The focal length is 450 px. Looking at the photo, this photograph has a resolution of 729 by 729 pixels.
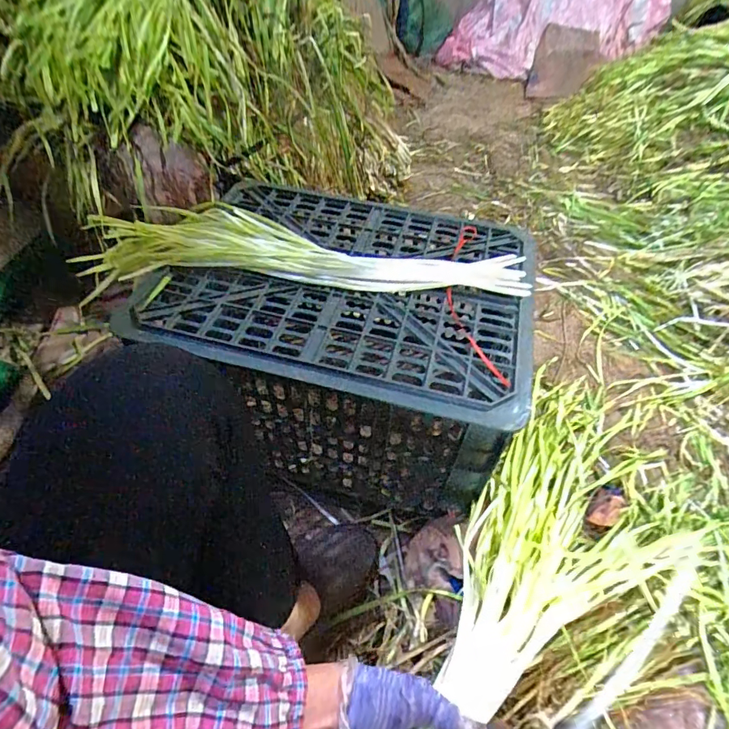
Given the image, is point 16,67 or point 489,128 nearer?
point 16,67

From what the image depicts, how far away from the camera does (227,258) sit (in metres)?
0.597

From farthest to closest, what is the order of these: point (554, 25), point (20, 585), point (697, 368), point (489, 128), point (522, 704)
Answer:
1. point (554, 25)
2. point (489, 128)
3. point (697, 368)
4. point (522, 704)
5. point (20, 585)

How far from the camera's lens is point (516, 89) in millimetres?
2015

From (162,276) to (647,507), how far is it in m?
0.779

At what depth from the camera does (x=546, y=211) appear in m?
1.276

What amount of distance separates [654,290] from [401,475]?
84.3 cm

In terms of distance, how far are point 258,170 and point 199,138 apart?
0.356 feet

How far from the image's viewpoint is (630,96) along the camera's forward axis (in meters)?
1.486

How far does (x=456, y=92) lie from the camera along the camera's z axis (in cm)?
185.9

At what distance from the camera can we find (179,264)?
597mm

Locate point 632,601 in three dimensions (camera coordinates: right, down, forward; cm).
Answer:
(34.9, 30.9, 58.3)

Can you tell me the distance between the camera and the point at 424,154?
150.7cm

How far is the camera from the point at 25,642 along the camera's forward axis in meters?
0.229

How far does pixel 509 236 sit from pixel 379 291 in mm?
241

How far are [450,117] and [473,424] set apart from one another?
177.9 centimetres

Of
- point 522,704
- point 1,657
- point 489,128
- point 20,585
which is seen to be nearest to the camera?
point 1,657

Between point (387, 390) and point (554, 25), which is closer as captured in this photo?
point (387, 390)

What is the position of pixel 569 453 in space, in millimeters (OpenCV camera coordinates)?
(352, 153, 771)

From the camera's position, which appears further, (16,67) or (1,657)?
(16,67)

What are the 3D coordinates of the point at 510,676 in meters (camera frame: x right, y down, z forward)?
(0.140, 0.300, 0.431)

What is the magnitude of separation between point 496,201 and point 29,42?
108.3 centimetres

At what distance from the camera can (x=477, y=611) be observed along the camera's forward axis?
487 mm
